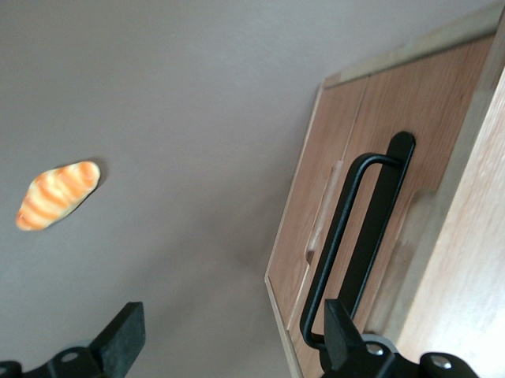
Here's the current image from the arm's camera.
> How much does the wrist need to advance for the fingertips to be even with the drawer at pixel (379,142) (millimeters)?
106 millimeters.
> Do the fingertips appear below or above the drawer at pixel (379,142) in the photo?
Below.
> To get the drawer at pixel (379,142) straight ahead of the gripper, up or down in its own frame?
Up.
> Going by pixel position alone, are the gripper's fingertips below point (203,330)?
Nope.
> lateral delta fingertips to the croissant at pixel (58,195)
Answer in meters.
Left: 0.263 meters.
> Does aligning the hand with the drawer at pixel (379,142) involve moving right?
Yep.
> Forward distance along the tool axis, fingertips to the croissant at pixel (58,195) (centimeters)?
27.2 centimeters.
